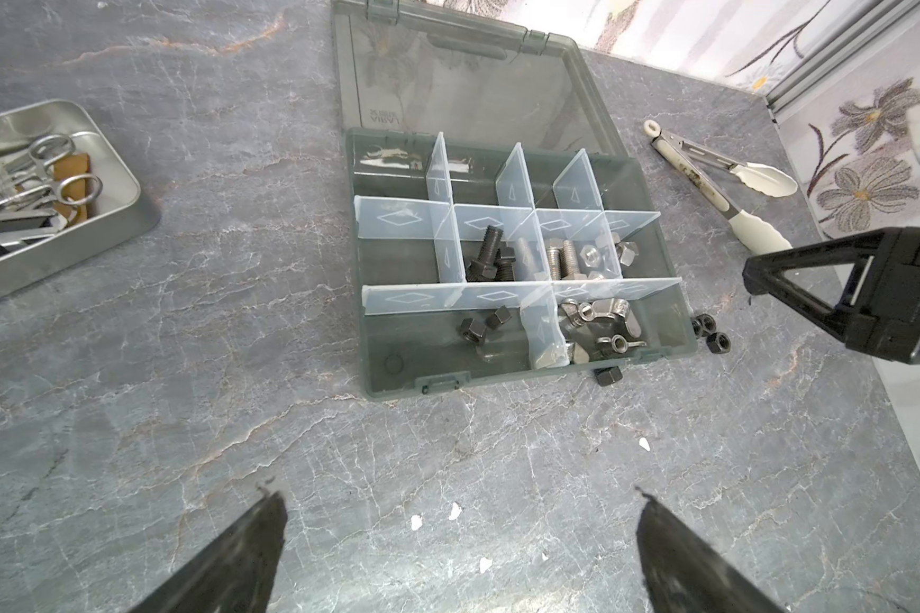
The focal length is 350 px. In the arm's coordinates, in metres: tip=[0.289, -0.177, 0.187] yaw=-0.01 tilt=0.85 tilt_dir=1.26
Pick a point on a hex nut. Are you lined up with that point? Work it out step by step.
Hex nut: pixel (471, 329)
Where the gripper would land if lowered vertically: (375, 473)
Error right in the image ≈ 0.066 m
Error up in the image ≈ 0.102 m
Image right, in the arm's axes = (cos(yaw), sin(yaw)) = (cos(-0.01), sin(-0.01)) = (1.000, -0.010)
Image up, in the arm's axes = (-sin(yaw), cos(yaw)) = (0.010, 1.000)
Move = error right × image right + error up × image up = 0.066 × (1.000, -0.010) + 0.102 × (0.010, 1.000) = (0.067, 0.101) m
New position = tip + move = (0.289, -0.177) + (0.067, 0.101) = (0.356, -0.076) m
Length of the move = √(0.067² + 0.101²) = 0.121 m
Lined up (within 0.02 m)? 0.121 ≥ 0.02, so no
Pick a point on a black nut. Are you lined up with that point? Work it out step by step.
Black nut: pixel (718, 342)
Where the gripper would land if lowered vertically: (375, 473)
Error right in the image ≈ 0.353 m
Error up in the image ≈ 0.116 m
Image right, in the arm's axes = (cos(yaw), sin(yaw)) = (cos(-0.01), sin(-0.01)) = (1.000, -0.010)
Image up, in the arm's axes = (-sin(yaw), cos(yaw)) = (0.010, 1.000)
Move = error right × image right + error up × image up = 0.353 × (1.000, -0.010) + 0.116 × (0.010, 1.000) = (0.354, 0.112) m
New position = tip + move = (0.289, -0.177) + (0.354, 0.112) = (0.643, -0.065) m
Length of the move = √(0.354² + 0.112²) = 0.371 m
Lined up (within 0.02 m)? 0.371 ≥ 0.02, so no
